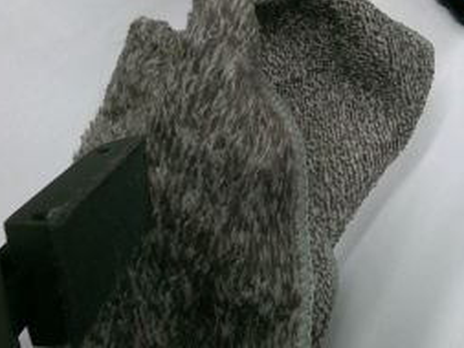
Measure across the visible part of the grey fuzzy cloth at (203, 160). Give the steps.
Actual size ≈ 10.7 cm
Opposite edges: (98, 115), (346, 222)
Apparent size = √((346 − 98)² + (222 − 115)²) = 270 px
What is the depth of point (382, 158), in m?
0.161
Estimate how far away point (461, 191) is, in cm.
17.3
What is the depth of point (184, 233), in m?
0.104
